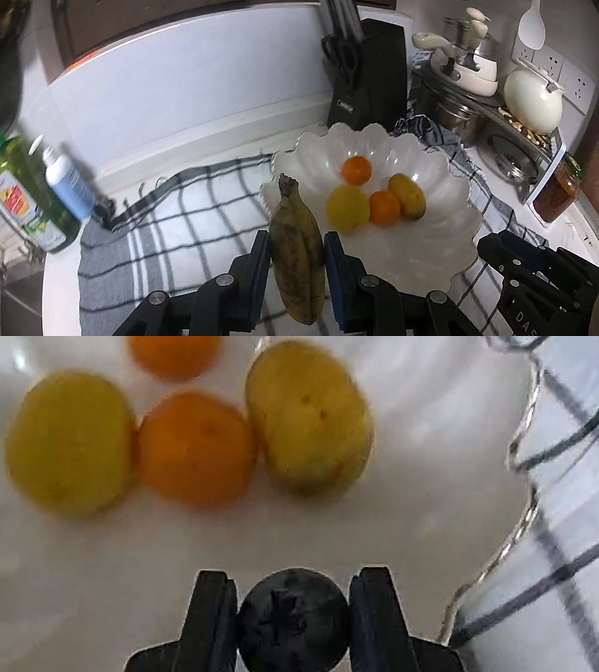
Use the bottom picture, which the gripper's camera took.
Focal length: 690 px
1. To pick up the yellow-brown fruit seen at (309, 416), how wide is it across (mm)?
It measures about 47 mm.
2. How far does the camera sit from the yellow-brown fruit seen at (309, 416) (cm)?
Approximately 27 cm.
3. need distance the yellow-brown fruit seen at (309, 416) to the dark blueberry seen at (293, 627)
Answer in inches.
Estimated: 6 in.
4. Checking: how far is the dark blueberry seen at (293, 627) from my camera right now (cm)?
12 cm or so.
